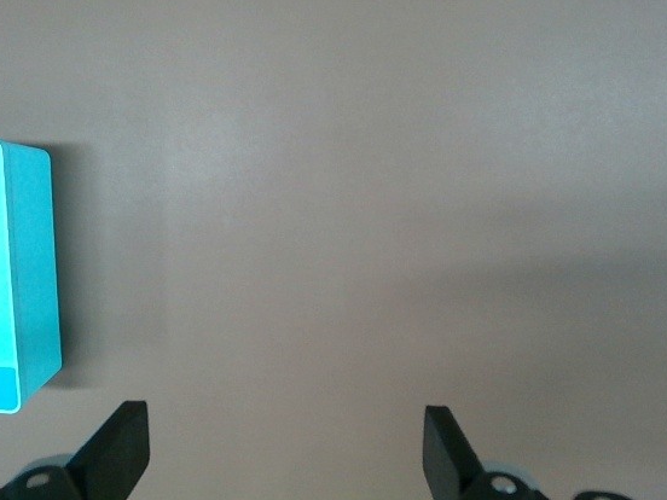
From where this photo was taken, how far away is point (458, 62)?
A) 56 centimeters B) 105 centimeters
A) 56 centimeters
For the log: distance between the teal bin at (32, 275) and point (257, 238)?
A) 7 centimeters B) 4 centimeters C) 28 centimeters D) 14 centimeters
C) 28 centimeters
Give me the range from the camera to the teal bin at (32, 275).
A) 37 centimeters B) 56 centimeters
B) 56 centimeters
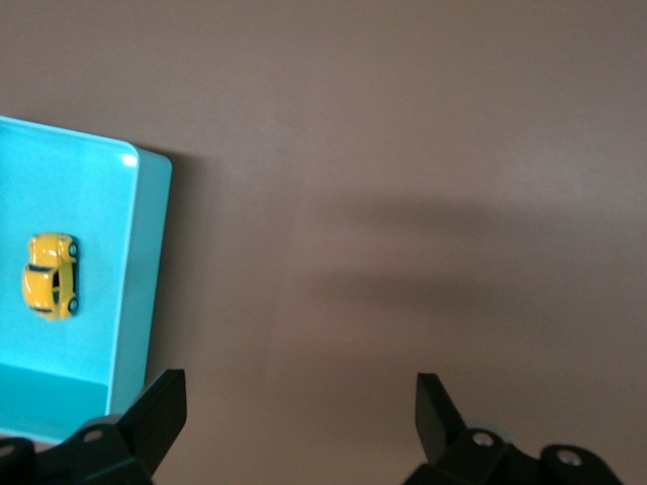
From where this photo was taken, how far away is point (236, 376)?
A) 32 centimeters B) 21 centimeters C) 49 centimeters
C) 49 centimeters
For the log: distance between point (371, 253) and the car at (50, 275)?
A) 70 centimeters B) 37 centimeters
B) 37 centimeters
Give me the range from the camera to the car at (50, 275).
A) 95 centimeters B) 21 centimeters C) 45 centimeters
C) 45 centimeters
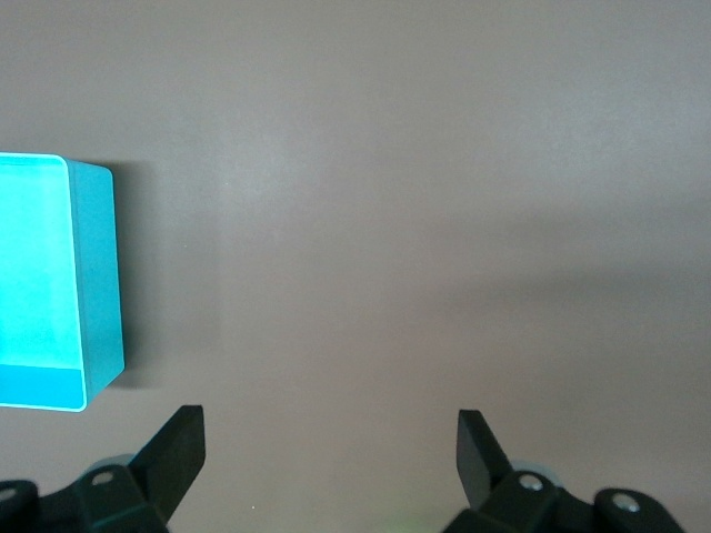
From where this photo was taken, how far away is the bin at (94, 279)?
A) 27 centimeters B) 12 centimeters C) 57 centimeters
C) 57 centimeters
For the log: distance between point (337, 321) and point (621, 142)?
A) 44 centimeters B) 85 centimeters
A) 44 centimeters
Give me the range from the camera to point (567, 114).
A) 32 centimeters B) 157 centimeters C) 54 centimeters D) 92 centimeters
C) 54 centimeters
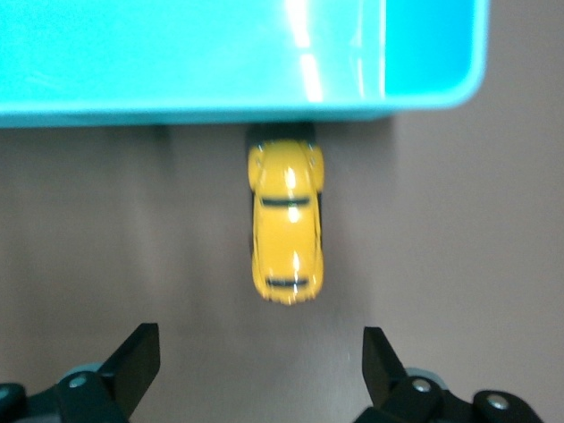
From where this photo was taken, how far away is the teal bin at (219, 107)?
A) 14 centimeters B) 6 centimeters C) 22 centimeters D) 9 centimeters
A) 14 centimeters
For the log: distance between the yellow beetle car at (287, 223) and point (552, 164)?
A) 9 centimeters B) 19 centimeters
B) 19 centimeters
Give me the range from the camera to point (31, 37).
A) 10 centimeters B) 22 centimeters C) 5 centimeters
B) 22 centimeters
